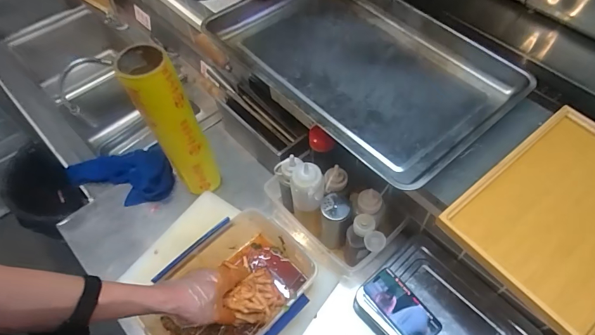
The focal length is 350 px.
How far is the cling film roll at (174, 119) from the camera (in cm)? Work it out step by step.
Endpoints: (130, 46), (217, 189)
Physical span ≈ 35.2 cm
Apparent span = √((217 - 130)² + (189 - 46)²) = 167 px
Depth = focal length · physical span / apparent span = 350 · 35.2 / 167 = 73.8 cm
